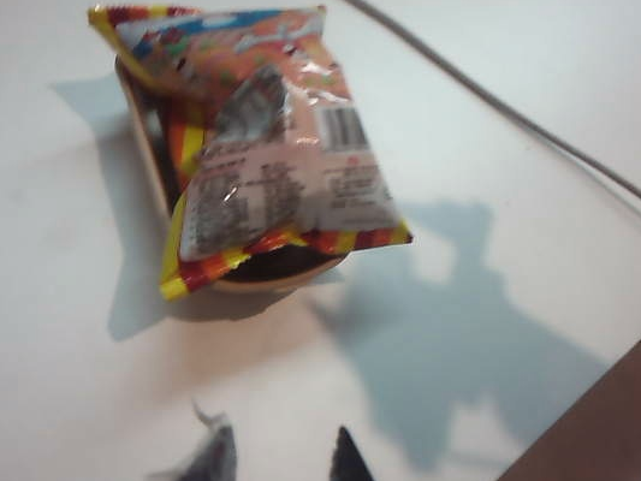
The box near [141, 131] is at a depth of 31.1 centimeters.
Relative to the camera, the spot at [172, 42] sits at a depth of 29.3 centimeters.
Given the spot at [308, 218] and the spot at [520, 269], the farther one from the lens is the spot at [520, 269].
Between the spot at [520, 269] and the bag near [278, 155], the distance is 24.7 centimeters.
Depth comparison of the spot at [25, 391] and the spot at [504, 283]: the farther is the spot at [504, 283].
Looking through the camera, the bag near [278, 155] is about 26.1 centimeters away.
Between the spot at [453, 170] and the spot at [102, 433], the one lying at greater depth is the spot at [453, 170].
